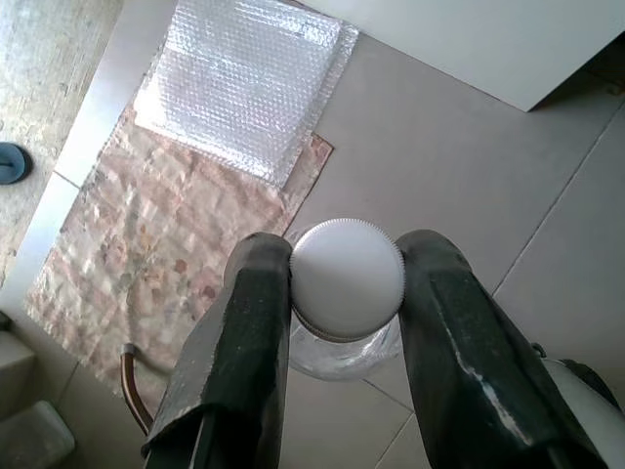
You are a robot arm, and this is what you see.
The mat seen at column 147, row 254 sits 0.748 m from the camera.
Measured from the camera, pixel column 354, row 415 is 0.673 m away.
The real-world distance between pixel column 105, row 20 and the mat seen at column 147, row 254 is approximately 0.500 m.
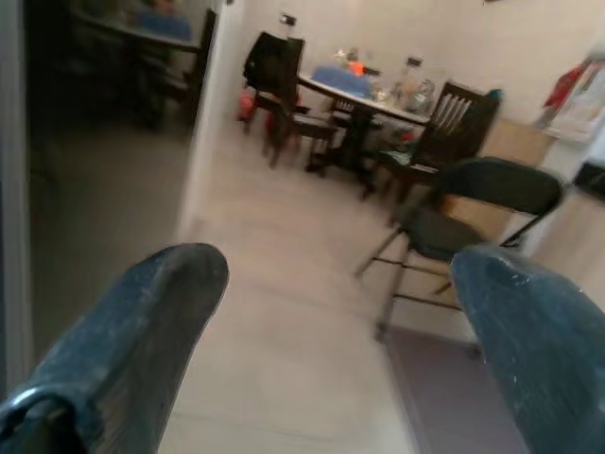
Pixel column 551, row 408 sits 0.067 m from the camera.
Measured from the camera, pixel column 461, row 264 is 0.099 m away.
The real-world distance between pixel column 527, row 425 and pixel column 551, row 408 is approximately 0.009 m.
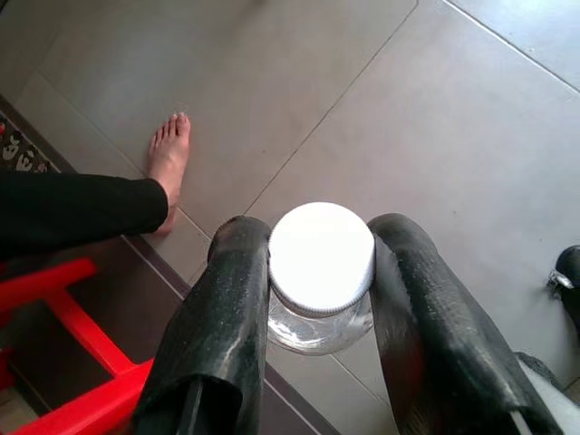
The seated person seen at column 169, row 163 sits 0.695 m from the camera.
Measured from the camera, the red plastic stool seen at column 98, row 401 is 0.532 m away.
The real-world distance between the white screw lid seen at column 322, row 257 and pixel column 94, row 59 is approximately 0.965 m.
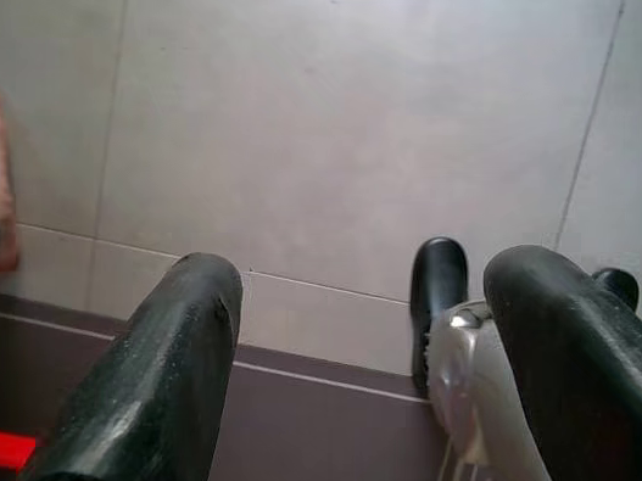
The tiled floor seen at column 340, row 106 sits 0.618 m from the camera.
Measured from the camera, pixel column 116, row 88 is 0.635 m away.
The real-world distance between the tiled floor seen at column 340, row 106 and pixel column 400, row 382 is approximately 0.366 m.
